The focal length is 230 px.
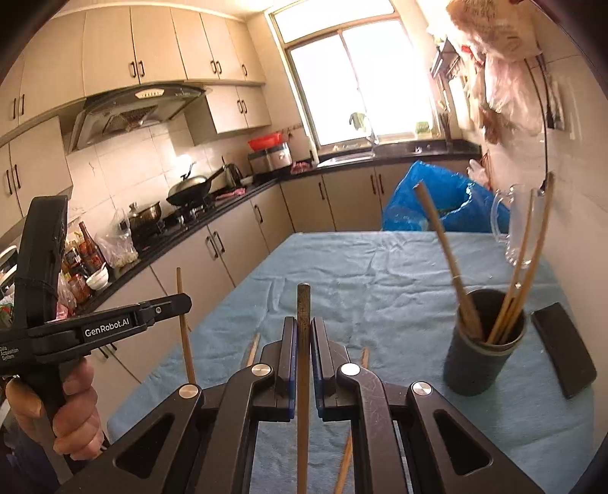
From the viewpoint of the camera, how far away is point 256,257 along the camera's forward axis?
1.50 metres

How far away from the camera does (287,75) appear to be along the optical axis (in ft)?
5.30

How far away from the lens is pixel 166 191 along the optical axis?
1.42 metres

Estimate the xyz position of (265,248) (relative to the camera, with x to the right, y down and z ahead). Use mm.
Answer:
(-233, -99, 1581)

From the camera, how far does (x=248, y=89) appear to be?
163.8 cm

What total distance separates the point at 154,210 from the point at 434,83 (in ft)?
6.89

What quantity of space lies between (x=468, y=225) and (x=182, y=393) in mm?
665

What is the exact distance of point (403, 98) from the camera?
1415mm

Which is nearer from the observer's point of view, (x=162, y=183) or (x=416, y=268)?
(x=416, y=268)

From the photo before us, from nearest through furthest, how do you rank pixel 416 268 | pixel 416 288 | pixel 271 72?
pixel 416 288 → pixel 416 268 → pixel 271 72

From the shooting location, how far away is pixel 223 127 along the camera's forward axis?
4.814ft

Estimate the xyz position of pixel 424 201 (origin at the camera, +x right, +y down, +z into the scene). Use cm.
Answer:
(11.1, -5.5, 18.1)

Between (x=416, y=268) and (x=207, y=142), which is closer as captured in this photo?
(x=416, y=268)

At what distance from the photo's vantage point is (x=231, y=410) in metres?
0.06

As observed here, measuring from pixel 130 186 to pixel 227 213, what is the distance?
2.376 feet

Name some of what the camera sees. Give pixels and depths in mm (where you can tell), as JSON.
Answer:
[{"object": "dark round holder", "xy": [480, 364], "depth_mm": 153}, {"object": "darker chopstick", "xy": [303, 304], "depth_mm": 122}, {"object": "glass jug", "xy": [512, 227]}]

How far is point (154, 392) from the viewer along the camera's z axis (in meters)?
0.29

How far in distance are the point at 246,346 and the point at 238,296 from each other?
158 mm
